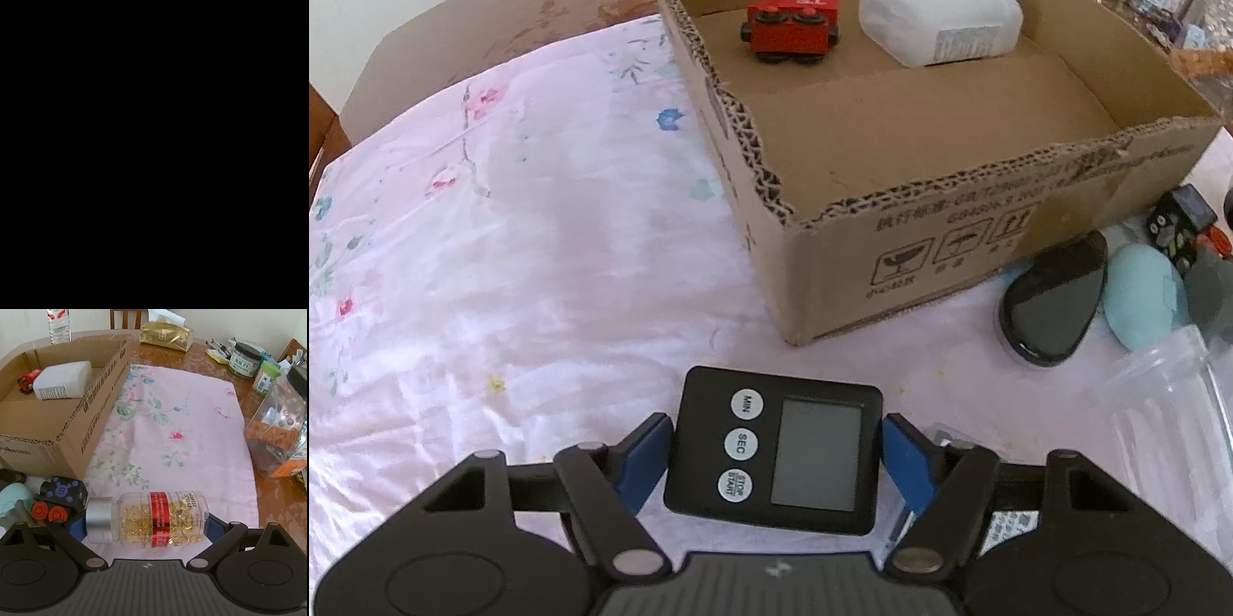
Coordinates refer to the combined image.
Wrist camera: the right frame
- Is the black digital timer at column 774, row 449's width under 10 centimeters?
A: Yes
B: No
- A
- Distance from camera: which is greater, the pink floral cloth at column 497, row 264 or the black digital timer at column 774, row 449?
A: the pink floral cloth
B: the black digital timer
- A
